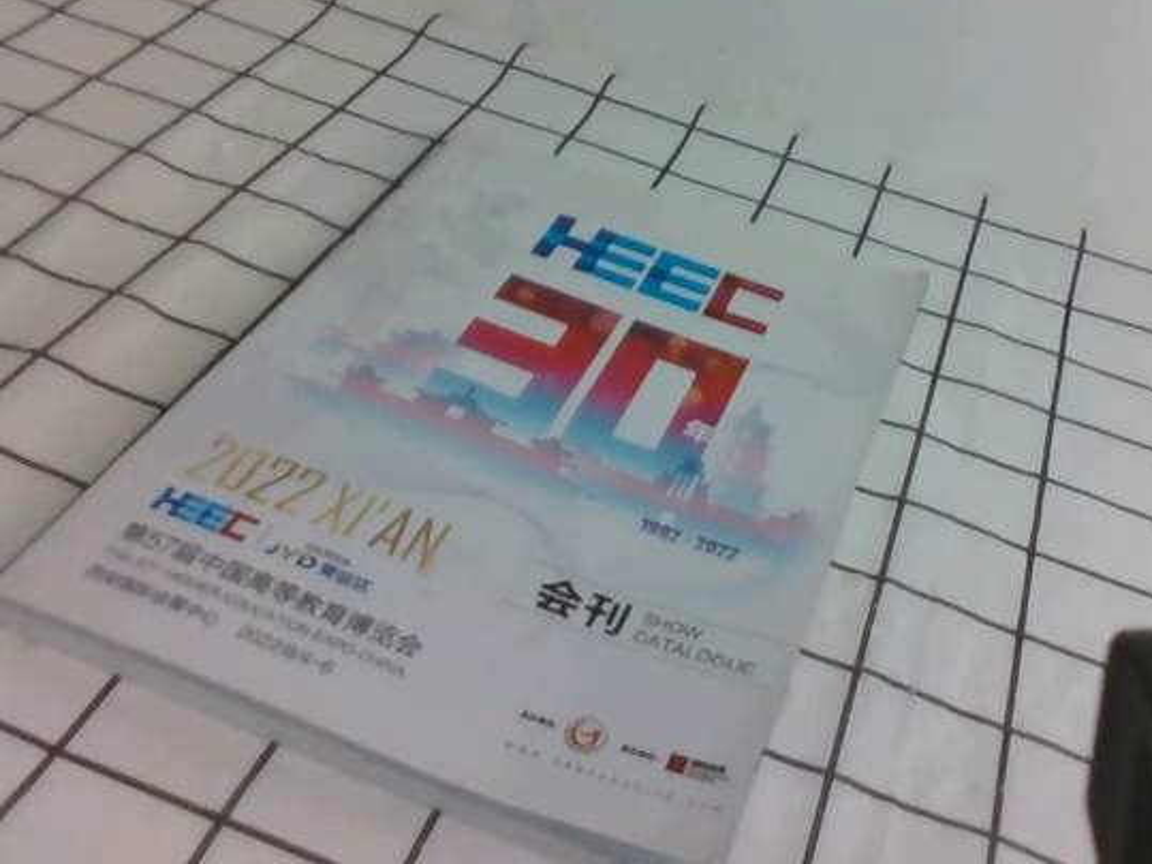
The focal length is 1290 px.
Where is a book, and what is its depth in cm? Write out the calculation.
Pixel: (511, 480)
Endpoints: (206, 376), (820, 589)
Size in pixels = √((820 - 206)² + (589 - 376)²) = 650 px
True size ≈ 21.6 cm
Depth = focal length × true size / size in pixels = 1290 × 21.6 / 650 = 42.9 cm
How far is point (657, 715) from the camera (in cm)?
37.1
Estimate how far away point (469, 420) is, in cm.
44.1
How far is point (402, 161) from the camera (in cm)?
56.6
